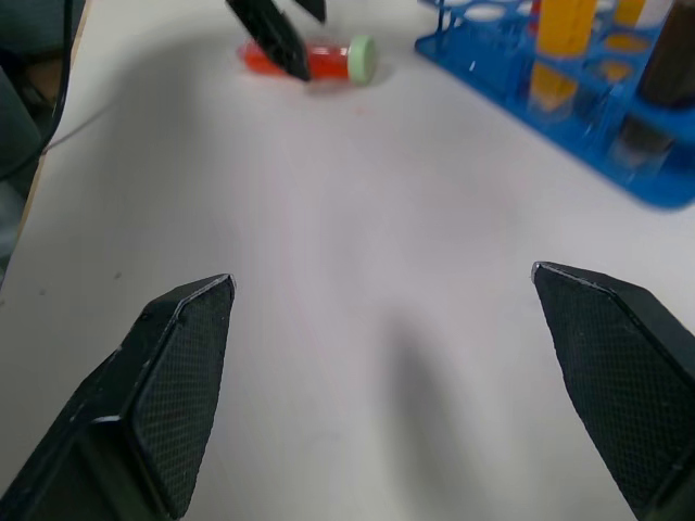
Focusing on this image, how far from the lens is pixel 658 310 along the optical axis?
0.226ft

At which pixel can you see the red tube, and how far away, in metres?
(310, 55), 0.288 metres

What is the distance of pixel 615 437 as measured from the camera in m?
0.071

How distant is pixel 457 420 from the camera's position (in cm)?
15.6

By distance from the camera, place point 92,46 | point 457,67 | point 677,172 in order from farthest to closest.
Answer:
point 92,46 → point 457,67 → point 677,172

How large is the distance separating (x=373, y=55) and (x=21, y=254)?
0.259 metres

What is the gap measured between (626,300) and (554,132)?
0.217 meters

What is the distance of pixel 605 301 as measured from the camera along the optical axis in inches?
2.94

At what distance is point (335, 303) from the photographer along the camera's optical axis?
7.64 inches

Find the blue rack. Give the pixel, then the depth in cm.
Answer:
(653, 183), 22.1 cm

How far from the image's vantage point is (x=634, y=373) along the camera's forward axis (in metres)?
0.066

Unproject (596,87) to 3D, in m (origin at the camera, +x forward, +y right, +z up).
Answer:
(0.211, 0.127, 0.087)

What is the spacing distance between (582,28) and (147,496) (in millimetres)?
266

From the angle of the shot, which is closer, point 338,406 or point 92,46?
point 338,406

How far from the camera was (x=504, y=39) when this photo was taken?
0.253 meters

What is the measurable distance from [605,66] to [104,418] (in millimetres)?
273

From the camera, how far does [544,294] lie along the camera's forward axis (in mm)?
98

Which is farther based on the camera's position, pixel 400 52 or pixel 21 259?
pixel 400 52

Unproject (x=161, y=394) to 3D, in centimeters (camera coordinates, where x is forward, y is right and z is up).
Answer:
(6.3, -2.7, -2.0)
